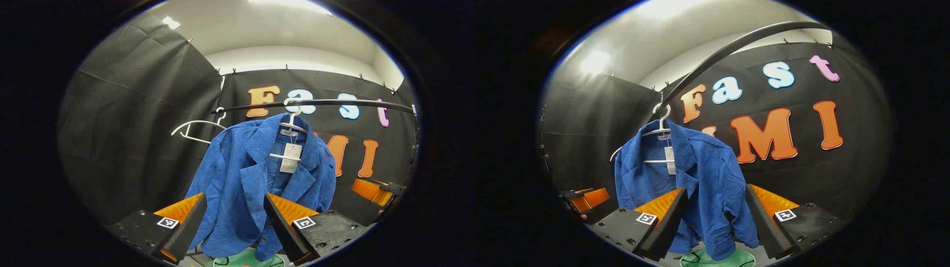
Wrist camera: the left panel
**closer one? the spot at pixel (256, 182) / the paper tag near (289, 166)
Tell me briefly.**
The spot at pixel (256, 182) is nearer.

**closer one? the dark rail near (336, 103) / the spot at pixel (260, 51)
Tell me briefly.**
The dark rail near (336, 103) is nearer.

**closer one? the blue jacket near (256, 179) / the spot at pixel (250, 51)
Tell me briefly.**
The blue jacket near (256, 179) is nearer.

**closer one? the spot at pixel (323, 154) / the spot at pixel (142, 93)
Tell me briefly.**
The spot at pixel (323, 154) is nearer.

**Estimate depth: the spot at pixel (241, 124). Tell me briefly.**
30.4 centimeters, roughly.

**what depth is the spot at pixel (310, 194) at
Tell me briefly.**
23.0 centimeters, roughly.

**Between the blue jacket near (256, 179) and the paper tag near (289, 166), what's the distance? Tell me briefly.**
Estimated: 11.4 centimeters.

